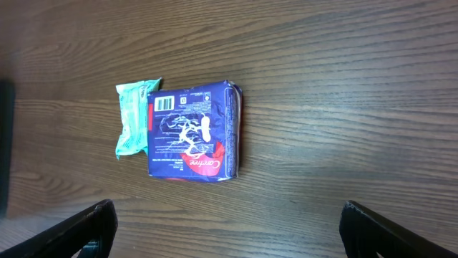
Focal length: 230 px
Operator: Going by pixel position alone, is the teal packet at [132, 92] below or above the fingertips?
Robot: above
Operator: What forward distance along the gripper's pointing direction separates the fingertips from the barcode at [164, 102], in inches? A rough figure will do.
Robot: about 9 inches
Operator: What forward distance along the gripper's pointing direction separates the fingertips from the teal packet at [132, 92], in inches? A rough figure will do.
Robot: about 12 inches
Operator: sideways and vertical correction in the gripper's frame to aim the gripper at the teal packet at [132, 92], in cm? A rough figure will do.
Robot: 15 centimeters left, 3 centimeters down
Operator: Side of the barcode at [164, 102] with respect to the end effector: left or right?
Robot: left
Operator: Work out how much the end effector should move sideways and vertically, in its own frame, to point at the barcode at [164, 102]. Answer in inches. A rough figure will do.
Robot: 3 inches left, 1 inch down
